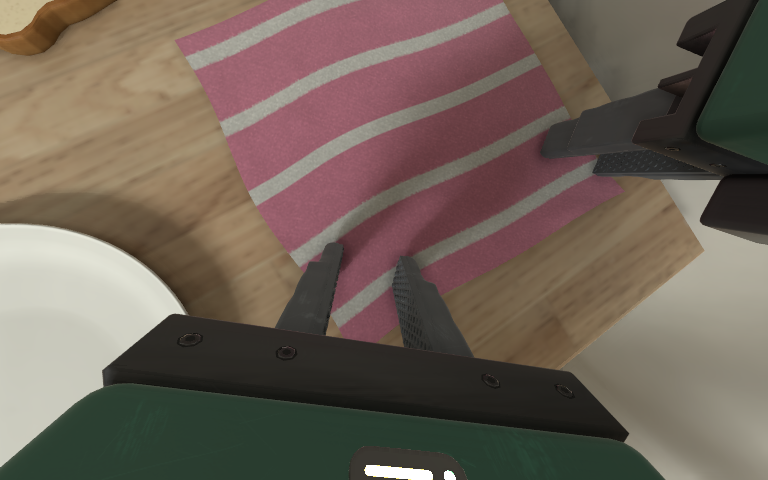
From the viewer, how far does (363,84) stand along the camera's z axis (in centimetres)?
20.3

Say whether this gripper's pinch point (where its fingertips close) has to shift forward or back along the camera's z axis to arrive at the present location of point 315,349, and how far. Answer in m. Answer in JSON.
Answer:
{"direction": "back", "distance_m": 0.118}

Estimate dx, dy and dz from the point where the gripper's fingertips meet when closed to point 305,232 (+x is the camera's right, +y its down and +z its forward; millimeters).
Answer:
(-43, -23, 1)

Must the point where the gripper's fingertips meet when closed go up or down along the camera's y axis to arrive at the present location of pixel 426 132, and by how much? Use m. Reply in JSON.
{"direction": "up", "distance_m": 0.098}

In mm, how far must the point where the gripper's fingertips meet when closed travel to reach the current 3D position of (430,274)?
45

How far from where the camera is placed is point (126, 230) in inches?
6.73

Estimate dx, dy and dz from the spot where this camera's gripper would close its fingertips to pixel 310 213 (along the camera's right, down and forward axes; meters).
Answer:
(-0.040, -0.036, 0.003)

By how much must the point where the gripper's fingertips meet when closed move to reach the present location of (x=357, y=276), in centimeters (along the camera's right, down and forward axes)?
(-0.8, 0.7, 0.3)

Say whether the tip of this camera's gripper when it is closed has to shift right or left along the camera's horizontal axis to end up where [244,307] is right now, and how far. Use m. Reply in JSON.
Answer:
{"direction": "left", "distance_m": 0.079}

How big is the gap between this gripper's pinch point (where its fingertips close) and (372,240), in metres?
0.019

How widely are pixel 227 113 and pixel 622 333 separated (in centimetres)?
58.3

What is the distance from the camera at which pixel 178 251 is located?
17.4 cm

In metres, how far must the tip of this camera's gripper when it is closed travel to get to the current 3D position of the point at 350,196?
0.050

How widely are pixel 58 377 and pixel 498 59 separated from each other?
1.174ft

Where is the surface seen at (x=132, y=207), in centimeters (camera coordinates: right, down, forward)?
(-15.8, -2.0, 17.3)

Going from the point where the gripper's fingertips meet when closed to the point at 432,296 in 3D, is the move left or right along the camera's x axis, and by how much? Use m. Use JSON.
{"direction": "right", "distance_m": 0.034}

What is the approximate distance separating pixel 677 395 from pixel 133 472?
2.028ft

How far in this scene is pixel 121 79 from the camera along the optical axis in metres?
0.180

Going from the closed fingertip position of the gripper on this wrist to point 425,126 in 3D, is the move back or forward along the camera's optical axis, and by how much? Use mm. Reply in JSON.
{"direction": "forward", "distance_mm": 22}

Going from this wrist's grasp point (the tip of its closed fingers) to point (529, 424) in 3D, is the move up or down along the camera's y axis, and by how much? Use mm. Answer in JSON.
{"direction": "down", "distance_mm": 23}
